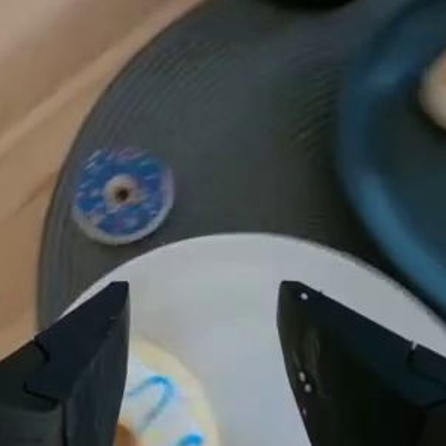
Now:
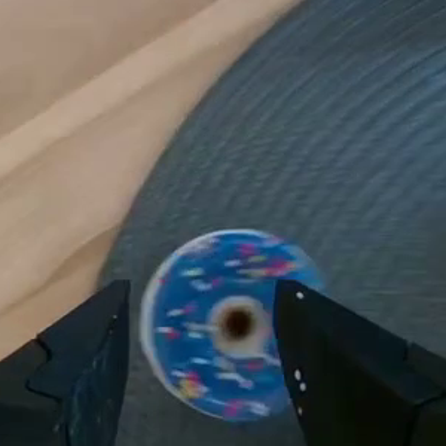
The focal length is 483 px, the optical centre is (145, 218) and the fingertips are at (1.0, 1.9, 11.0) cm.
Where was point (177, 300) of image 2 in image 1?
[84, 178]
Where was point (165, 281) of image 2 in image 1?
[79, 173]
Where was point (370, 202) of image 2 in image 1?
[196, 128]
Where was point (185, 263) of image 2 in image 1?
[89, 162]
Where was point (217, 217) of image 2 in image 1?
[110, 145]
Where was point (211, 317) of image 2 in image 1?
[107, 187]
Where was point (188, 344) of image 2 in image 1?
[93, 199]
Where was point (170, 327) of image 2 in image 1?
[82, 192]
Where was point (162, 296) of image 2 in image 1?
[78, 179]
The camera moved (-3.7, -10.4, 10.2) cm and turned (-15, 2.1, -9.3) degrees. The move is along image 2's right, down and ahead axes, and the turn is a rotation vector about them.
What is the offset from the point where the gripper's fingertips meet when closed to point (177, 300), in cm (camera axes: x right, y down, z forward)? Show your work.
In image 1: (84, 178)
Lens distortion: small
With the camera's turn undone = (84, 178) rotated by (15, -2.1, 9.3) degrees = (80, 33)
Parallax in y = 33 - 300 = -267 px
Pixels from centre = 33 - 218 = -185 px
Depth = (focal length × move down - pixels from centre × move ahead) / parallax = (483 × (-10.4) - (-185) × 10.2) / (-267) = (-5023.2 - (-1887)) / (-267) = -3136.2 / (-267) = 11.7 cm
Right of the camera = (x - centre x) × depth / focal length = (177 - 145) × 11.7 / 483 = 0.8 cm
Down from the camera = (y - centre y) × depth / focal length = (300 - 218) × 11.7 / 483 = 2.0 cm
From the fingertips = (right, down, depth) - fingertips = (0.8, 2.0, 11.7) - (1.0, 1.9, 11.0) = (-0.2, 0.1, 0.7) cm
Would the fingertips close on that exact spot? maybe
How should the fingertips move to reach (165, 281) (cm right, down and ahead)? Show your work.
In image 1: (79, 173)
Lens distortion: small
With the camera's turn undone = (79, 173) rotated by (15, -2.1, 9.3) degrees = (75, 26)
Parallax in y = 26 - 281 = -255 px
Pixels from centre = 26 - 218 = -192 px
Depth = (focal length × move down - pixels from centre × move ahead) / parallax = (483 × (-10.4) - (-192) × 10.2) / (-255) = (-5023.2 - (-1958.4)) / (-255) = -3064.8 / (-255) = 12.0 cm
Right of the camera = (x - centre x) × depth / focal length = (165 - 145) × 12.0 / 483 = 0.5 cm
Down from the camera = (y - centre y) × depth / focal length = (281 - 218) × 12.0 / 483 = 1.6 cm
From the fingertips = (right, down, depth) - fingertips = (0.5, 1.6, 12.0) - (1.0, 1.9, 11.0) = (-0.5, -0.3, 1.0) cm
Would the fingertips close on that exact spot? maybe
